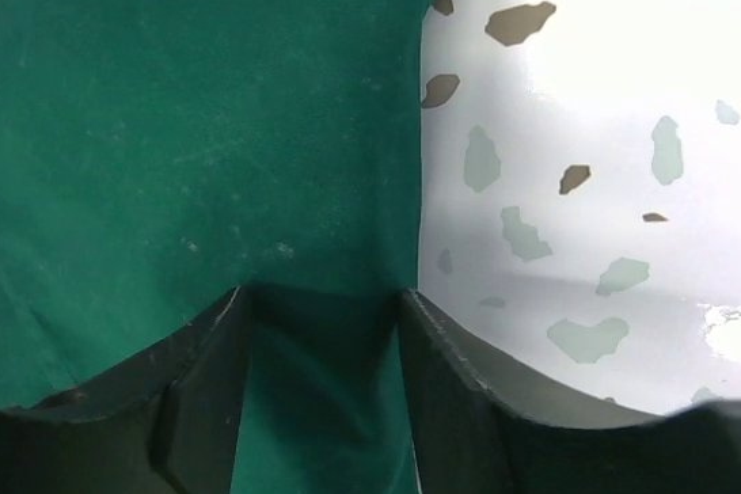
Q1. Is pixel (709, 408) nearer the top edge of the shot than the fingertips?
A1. No

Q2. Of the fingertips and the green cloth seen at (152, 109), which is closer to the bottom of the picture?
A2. The fingertips

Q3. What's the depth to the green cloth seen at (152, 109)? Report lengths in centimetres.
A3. 17.4 cm

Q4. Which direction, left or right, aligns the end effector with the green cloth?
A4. Left

